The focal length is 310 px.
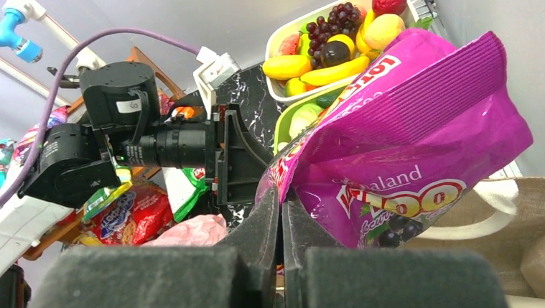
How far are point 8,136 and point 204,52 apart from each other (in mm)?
876

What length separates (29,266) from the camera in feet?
2.85

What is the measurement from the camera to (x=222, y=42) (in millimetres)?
904

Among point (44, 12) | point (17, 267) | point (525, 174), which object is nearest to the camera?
point (17, 267)

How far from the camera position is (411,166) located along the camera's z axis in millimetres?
127

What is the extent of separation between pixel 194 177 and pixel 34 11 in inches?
17.51

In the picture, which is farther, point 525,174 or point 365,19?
point 365,19

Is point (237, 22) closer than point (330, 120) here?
No

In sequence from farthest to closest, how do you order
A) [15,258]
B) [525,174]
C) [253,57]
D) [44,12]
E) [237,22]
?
1. [253,57]
2. [237,22]
3. [44,12]
4. [525,174]
5. [15,258]

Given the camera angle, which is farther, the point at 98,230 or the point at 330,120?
the point at 98,230

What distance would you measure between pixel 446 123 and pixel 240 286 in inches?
4.28

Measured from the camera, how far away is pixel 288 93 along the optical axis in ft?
2.40

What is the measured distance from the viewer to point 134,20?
2.745ft

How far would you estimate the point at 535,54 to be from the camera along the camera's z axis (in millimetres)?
381

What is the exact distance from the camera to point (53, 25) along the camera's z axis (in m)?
0.66

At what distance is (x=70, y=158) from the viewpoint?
0.32 meters

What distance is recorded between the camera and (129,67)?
325 millimetres

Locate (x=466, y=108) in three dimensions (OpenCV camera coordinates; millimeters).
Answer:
(74, -17, 116)

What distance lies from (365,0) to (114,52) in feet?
2.35

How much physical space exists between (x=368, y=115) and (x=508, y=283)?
43.9 centimetres

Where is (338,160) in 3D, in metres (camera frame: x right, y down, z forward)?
(0.028, 0.003, 0.131)

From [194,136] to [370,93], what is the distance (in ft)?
0.90

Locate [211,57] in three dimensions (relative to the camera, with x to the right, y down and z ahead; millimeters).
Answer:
(-71, -113, 366)
